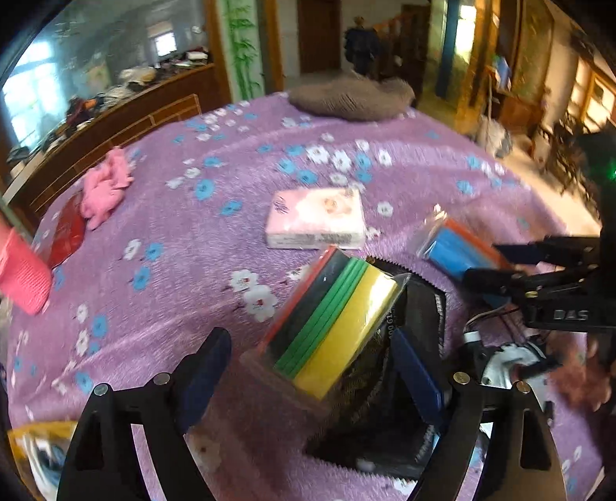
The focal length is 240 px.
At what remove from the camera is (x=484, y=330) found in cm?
12.4

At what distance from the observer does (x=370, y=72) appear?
7.907 ft

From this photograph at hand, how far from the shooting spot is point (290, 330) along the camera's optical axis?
113mm

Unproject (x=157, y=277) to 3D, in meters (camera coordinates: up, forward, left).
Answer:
(-0.019, 0.164, 0.118)

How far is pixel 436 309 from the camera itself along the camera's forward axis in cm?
12.0

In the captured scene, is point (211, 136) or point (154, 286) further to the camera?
point (211, 136)

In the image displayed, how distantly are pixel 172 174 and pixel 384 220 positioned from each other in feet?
0.812

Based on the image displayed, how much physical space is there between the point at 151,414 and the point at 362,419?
8.9 cm

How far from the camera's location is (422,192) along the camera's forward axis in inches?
8.33

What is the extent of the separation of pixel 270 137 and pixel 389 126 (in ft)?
0.572

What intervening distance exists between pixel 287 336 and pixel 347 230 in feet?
0.275

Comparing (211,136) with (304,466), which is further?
(211,136)

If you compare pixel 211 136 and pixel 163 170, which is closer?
pixel 163 170

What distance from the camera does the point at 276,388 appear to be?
0.371ft

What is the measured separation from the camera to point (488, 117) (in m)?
1.717

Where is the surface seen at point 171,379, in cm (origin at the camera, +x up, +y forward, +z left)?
(-4.3, 6.4, 4.7)

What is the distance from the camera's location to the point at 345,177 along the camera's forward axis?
0.228m

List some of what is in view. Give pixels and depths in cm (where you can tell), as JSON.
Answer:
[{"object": "yellow bag", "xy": [39, 454]}, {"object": "pink tissue pack", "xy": [315, 220], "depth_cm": 16.7}, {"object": "pink cloth", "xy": [105, 185]}, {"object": "red packet", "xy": [70, 232]}, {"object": "black foil pouch", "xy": [376, 409]}]
